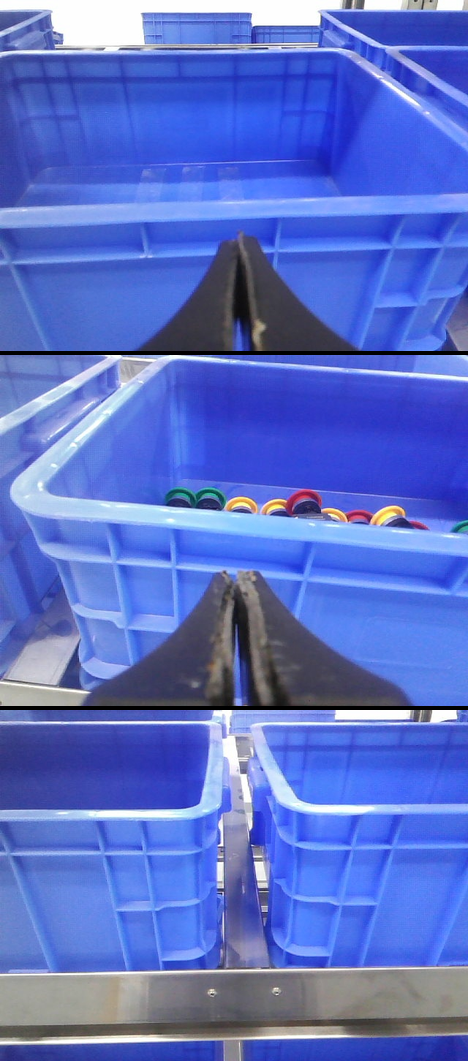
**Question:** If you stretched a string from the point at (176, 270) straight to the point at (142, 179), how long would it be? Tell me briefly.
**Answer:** Just about 10.8 inches.

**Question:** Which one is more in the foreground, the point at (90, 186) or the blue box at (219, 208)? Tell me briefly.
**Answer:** Looks like the blue box at (219, 208).

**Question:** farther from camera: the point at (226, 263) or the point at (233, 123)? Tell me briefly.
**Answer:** The point at (233, 123) lies farther out.

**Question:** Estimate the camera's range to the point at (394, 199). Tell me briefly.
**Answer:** About 7.1 inches from the camera.

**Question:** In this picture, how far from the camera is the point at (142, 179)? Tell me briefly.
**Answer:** 17.9 inches, roughly.

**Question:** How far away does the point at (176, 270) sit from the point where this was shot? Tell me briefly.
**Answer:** Around 7.8 inches.

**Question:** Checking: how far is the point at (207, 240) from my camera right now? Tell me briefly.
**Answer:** Estimated at 7.4 inches.

